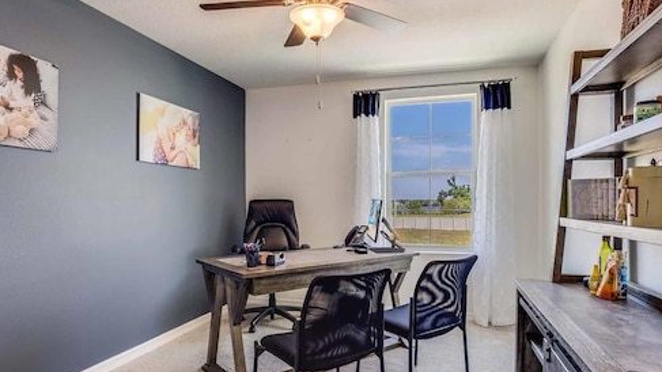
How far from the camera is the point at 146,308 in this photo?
3.23m

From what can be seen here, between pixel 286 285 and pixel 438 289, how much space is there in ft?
3.02

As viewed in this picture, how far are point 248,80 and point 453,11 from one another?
2392mm

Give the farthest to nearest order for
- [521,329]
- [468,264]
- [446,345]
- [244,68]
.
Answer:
[244,68]
[446,345]
[468,264]
[521,329]

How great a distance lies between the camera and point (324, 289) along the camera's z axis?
74.9 inches

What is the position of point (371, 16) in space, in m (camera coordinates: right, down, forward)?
(0.23, -0.97, 2.37)

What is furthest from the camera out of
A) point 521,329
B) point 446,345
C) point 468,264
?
point 446,345

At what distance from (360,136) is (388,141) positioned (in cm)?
34

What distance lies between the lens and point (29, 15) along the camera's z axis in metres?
2.37

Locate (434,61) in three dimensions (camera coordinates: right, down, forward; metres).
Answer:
(0.98, -1.18, 3.91)

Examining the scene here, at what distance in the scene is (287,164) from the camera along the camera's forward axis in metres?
4.68

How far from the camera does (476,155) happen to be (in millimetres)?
4130

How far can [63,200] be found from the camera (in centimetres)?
256

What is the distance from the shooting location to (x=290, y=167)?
467 cm

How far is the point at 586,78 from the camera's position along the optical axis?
1.80 m

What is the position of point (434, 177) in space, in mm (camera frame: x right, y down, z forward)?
(1080, -91, 4290)

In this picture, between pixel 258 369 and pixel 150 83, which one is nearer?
pixel 258 369

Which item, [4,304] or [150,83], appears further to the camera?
[150,83]

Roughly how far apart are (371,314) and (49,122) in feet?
7.30

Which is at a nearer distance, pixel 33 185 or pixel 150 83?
pixel 33 185

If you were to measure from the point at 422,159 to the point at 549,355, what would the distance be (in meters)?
3.00

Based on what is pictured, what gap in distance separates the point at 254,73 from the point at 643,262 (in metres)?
3.60

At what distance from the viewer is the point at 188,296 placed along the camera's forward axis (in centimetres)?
377
